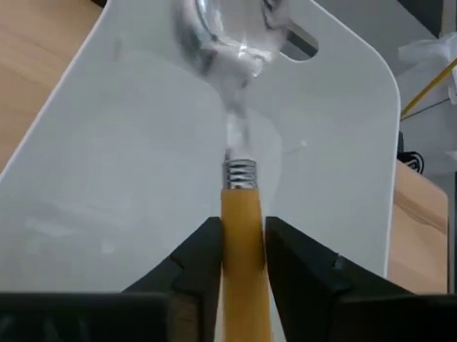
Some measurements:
The photo shows the orange-handled silver spoon at <241, 197>, relative to the white tray at <94, 212>, on the right.
Relative to the orange-handled silver spoon at <241, 197>, the white tray at <94, 212> in camera depth is farther.
